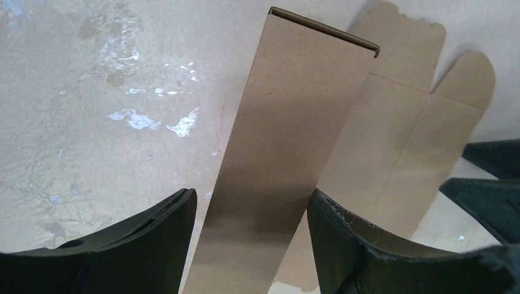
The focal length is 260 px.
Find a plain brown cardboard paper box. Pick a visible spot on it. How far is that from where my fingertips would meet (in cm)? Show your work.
Where the fingertips would meet: at (250, 194), depth ≈ 14.8 cm
Plain brown cardboard paper box: at (313, 60), depth ≈ 11.1 cm
Ahead = object depth - fingertip depth = 11.1 - 14.8 = -3.7 cm
Right of the fingertips ≈ 2.8 cm
Down from the fingertips ≈ -6.2 cm
Distance = √(ahead² + right² + down²) = √((-3.7)² + 2.8² + (-6.2)²) = 7.7 cm
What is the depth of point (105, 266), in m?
0.06
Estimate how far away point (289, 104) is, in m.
0.12
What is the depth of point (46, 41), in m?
0.19
